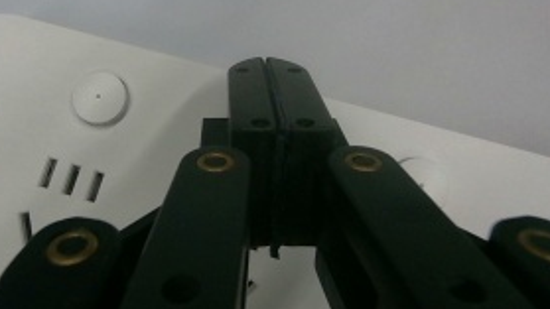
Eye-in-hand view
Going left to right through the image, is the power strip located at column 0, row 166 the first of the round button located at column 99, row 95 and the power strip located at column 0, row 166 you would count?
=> Yes
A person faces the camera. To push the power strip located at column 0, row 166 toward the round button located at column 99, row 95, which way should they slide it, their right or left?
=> Left
